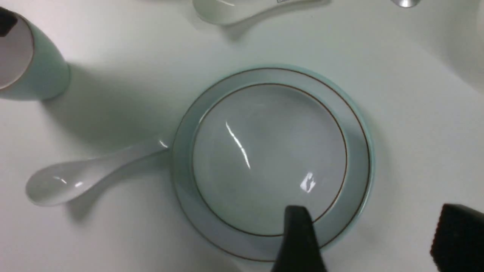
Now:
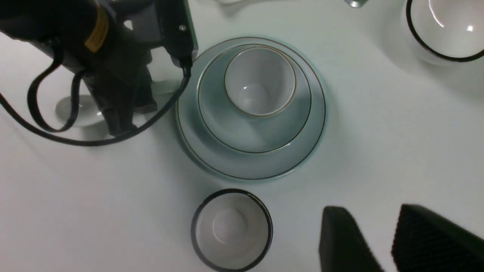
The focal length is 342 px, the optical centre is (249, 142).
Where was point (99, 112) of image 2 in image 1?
[79, 183]
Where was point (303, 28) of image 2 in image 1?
[332, 45]
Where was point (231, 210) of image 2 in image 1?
out of view
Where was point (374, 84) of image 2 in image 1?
[438, 116]
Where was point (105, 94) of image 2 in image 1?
moved
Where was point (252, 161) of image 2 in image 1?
[271, 239]
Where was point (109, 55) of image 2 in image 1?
moved
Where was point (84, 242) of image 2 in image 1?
out of view
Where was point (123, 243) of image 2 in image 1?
out of view
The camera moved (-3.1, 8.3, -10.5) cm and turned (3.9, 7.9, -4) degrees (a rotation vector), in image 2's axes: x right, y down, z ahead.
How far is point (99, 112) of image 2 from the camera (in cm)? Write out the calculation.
In image 1: (79, 183)
Lens distortion: small
Without the rotation = (79, 183) rotated by (-3.9, -7.9, 4) degrees = (10, 196)
Parallax in x = 10 - 99 = -89 px
Pixels from centre = 10 - 249 = -239 px
Depth = (focal length * move right - pixels from centre * move ahead) / parallax = (342 * (-3.1) - (-239) * (-10.5)) / (-89) = (-1060.2 - 2509.5) / (-89) = -3569.7 / (-89) = 40.1 cm
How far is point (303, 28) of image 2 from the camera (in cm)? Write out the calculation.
In image 1: (332, 45)
Lens distortion: small
Without the rotation = (332, 45) rotated by (-3.9, -7.9, 4) degrees = (288, 76)
Parallax in y = 76 - 28 = 48 px
Pixels from centre = 76 - 142 = -66 px
Depth = (focal length * move down - pixels from centre * move ahead) / parallax = (342 * 8.3 - (-66) * (-10.5)) / 48 = (2838.6 - 693) / 48 = 2145.6 / 48 = 44.7 cm
